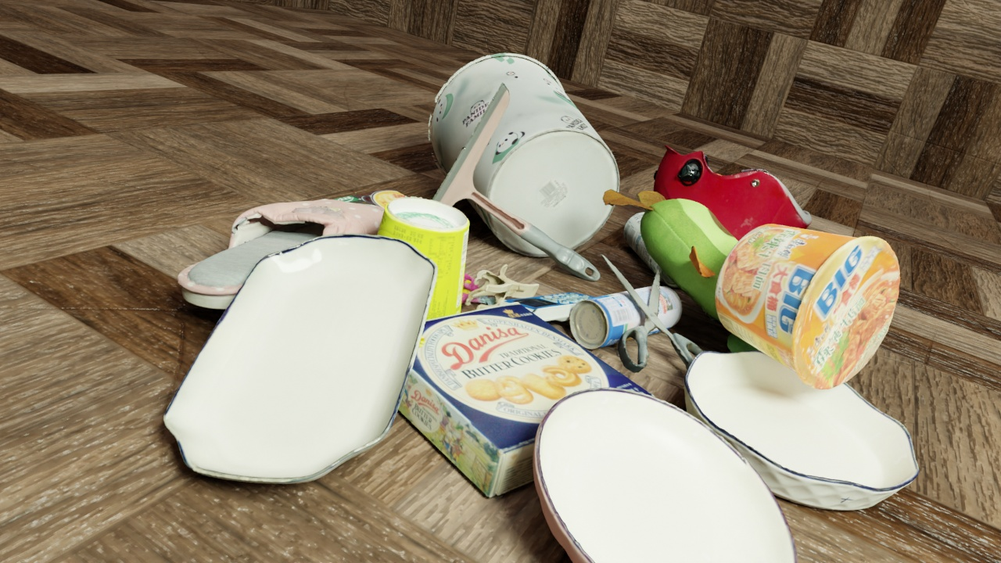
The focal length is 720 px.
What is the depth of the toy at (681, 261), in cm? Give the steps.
Edges: (604, 194), (715, 299)
True size ≈ 17.9 cm
Apparent size = √((715 − 604)² + (299 − 194)²) = 153 px
Depth = focal length × true size ÷ apparent size = 720 × 17.9 ÷ 153 = 84.2 cm
